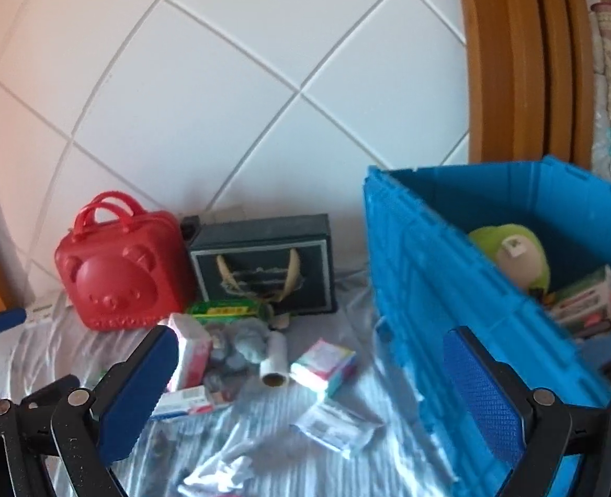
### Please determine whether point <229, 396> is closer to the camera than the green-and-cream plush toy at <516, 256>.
no

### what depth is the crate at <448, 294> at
23.9 centimeters

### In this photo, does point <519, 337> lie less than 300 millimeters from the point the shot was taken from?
yes

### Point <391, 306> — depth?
42.1 centimeters

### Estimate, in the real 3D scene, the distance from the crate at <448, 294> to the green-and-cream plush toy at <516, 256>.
18.1 centimeters

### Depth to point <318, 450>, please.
38.0 centimeters

